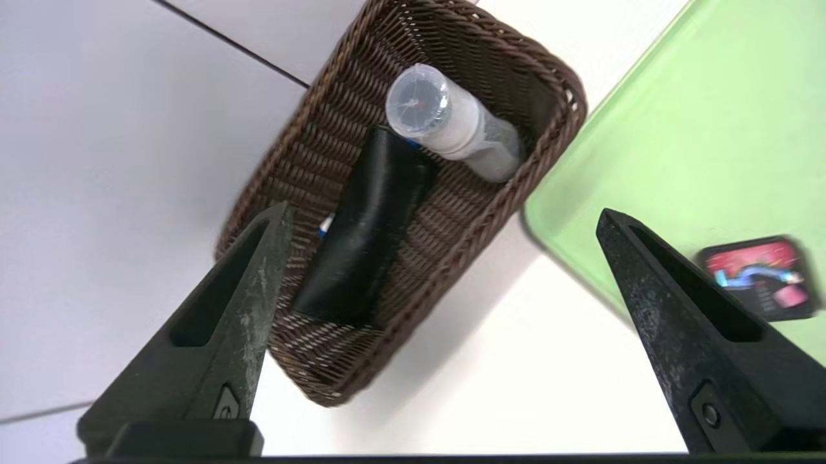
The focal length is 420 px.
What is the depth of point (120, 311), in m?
0.386
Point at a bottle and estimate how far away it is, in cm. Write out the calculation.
Position in the image: (452, 125)
Edges: (435, 153), (475, 97)
Size in pixels = √((475 - 435)² + (153 - 97)²) = 69 px
Actual size ≈ 3.9 cm
Distance = focal length · actual size / size in pixels = 420 · 3.9 / 69 = 23.7 cm
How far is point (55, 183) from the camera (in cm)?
27.4
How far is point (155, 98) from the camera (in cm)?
27.5
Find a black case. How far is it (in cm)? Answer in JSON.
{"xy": [364, 226], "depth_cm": 35.1}
